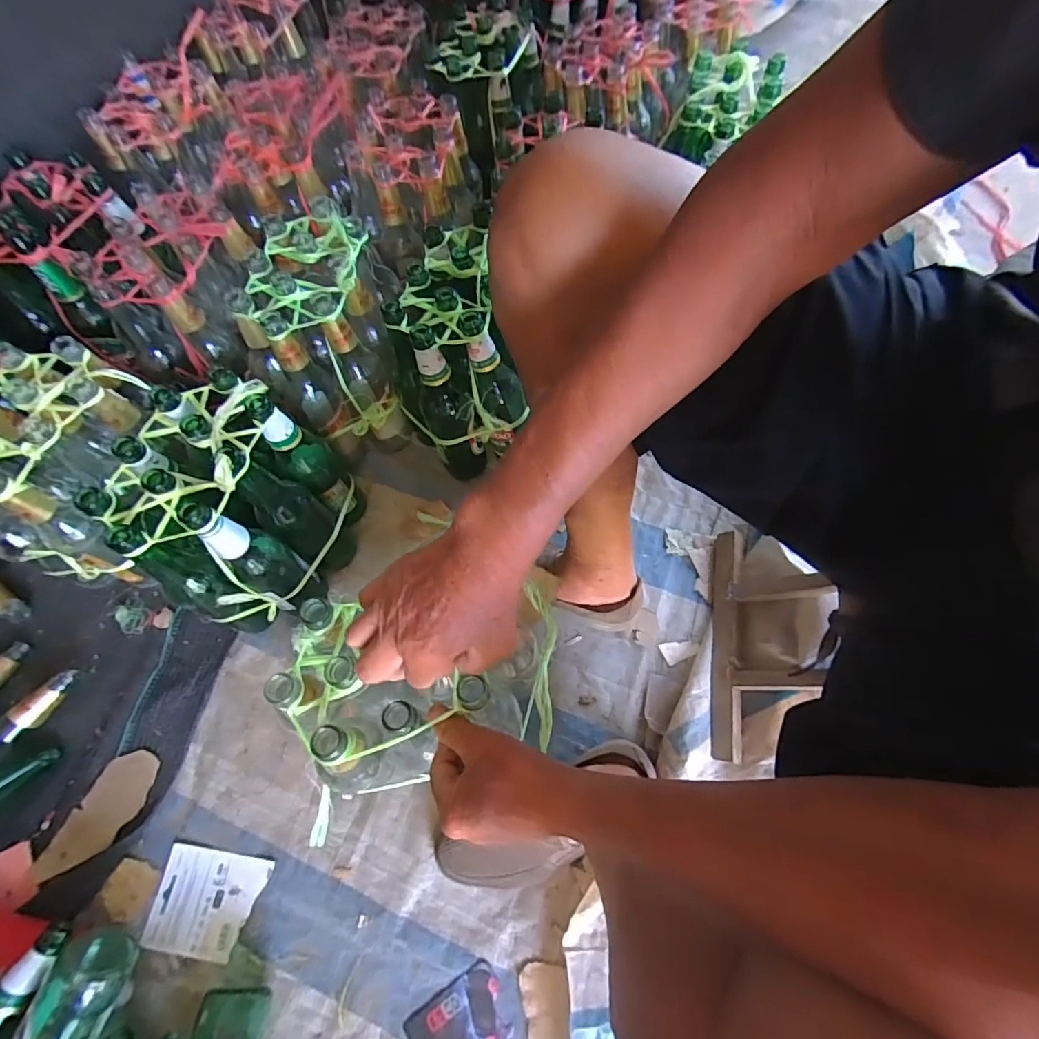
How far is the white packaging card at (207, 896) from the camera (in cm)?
57.8
